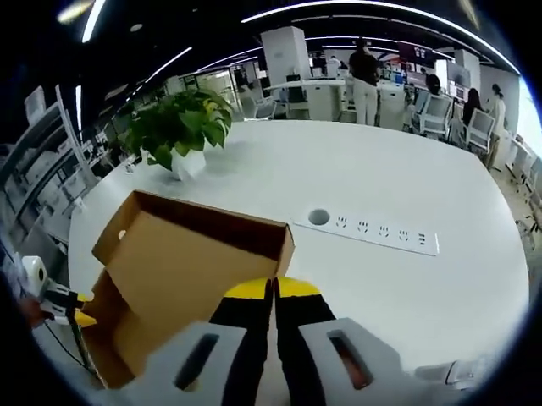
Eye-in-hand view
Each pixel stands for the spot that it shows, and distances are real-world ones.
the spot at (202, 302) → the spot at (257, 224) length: 0.097 m
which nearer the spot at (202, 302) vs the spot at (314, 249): the spot at (202, 302)
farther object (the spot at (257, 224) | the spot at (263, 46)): the spot at (263, 46)
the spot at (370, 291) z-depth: 0.207 m
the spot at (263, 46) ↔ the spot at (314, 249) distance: 5.659 m
